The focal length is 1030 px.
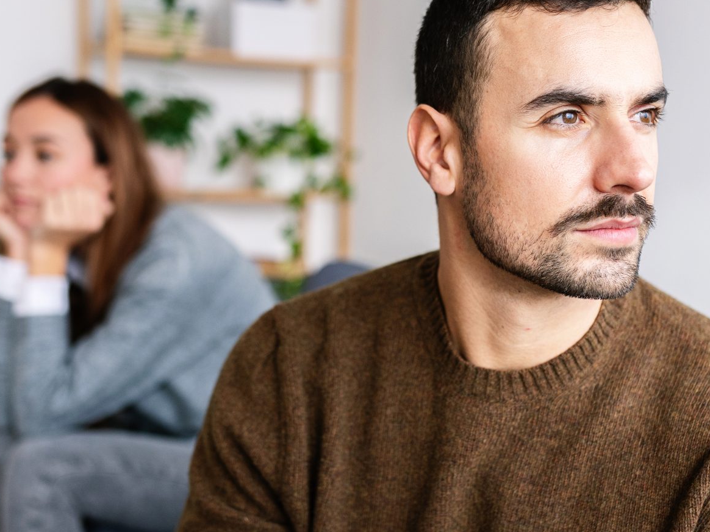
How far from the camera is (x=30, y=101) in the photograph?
2.06 m

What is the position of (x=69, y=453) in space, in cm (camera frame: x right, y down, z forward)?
(-48, 32, 176)

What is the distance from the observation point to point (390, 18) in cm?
324

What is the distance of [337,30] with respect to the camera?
3.52 metres

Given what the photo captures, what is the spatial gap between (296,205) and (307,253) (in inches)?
14.1

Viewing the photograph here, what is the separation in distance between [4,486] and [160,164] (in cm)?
147

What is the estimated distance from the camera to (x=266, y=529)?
1.14 m

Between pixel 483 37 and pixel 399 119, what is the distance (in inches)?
75.8

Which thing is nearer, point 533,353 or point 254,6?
point 533,353

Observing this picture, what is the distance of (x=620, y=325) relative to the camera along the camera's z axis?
1.02 m

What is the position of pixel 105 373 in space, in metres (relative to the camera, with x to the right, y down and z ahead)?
(-0.45, 0.20, 1.89)

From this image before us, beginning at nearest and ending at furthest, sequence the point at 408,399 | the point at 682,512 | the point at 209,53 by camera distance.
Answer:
the point at 682,512 < the point at 408,399 < the point at 209,53

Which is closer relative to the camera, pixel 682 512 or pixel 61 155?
pixel 682 512

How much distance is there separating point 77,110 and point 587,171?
138 centimetres

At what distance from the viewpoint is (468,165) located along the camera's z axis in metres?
0.99

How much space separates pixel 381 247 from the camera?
2996 millimetres

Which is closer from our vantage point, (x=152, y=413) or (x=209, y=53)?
(x=152, y=413)

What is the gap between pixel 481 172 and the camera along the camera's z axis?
0.98 metres

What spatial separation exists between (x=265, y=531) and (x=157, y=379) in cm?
86

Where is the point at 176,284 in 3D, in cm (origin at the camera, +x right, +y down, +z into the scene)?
(-33, 3, 192)

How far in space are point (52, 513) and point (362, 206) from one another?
1755 millimetres

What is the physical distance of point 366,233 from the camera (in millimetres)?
3236

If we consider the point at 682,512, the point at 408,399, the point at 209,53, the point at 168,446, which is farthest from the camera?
the point at 209,53
